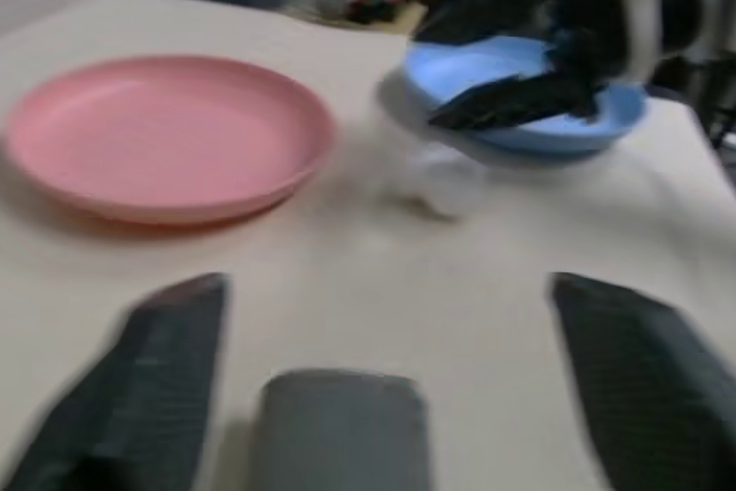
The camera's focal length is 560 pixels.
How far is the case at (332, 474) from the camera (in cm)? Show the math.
Actual size ~ 5.8 cm
Edge pixels: (248, 474), (430, 474)
Size in the image = 430 - 248 = 182 px
Depth = focal length * actual size / size in the image = 560 * 5.8 / 182 = 17.8 cm
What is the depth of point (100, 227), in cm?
30.3
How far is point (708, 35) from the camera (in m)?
0.298
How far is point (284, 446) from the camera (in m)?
0.182
